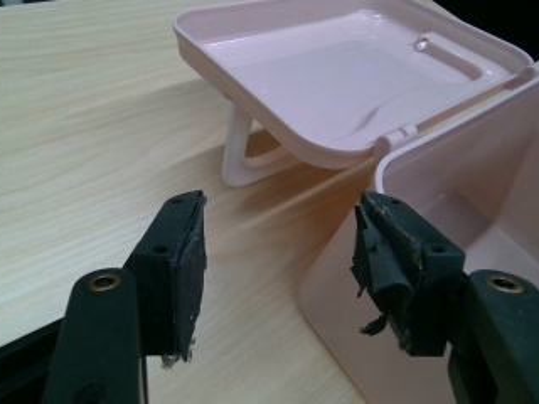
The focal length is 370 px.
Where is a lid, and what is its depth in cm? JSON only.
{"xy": [346, 71], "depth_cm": 26.1}
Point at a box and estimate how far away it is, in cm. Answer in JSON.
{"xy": [368, 78], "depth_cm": 25.9}
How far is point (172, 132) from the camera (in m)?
0.313
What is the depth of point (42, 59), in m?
0.335
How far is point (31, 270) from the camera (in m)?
0.224
